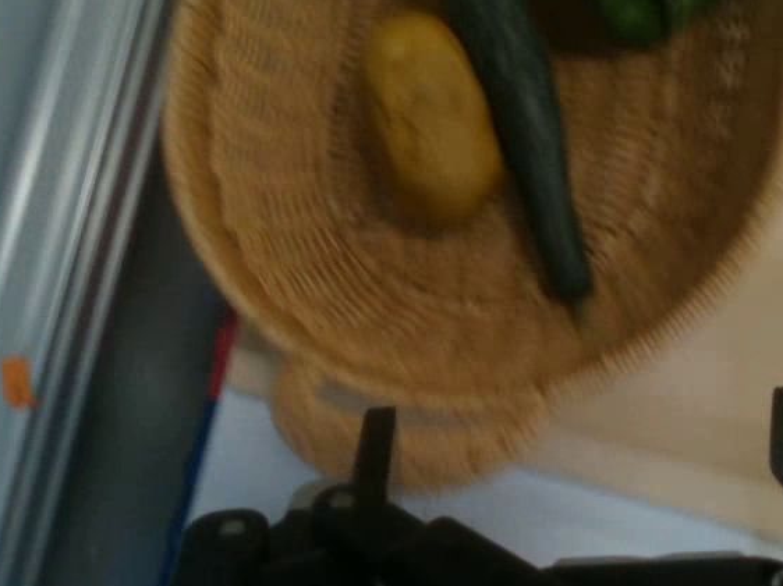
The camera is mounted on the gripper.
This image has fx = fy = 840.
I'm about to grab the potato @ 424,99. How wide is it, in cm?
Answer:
roughly 5.0 cm
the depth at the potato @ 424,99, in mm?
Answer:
roughly 360 mm
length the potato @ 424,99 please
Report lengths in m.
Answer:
roughly 0.095 m
